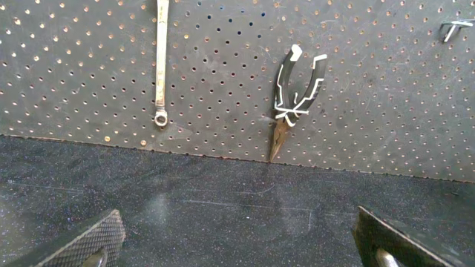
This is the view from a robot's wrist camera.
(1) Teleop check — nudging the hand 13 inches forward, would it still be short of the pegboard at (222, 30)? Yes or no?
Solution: No
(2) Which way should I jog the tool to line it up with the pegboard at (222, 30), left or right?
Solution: Left, that's it.
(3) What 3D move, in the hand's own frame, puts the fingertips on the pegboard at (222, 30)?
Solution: It's 1.1 inches to the left, 2.2 inches up and 9.9 inches forward in the gripper's frame.
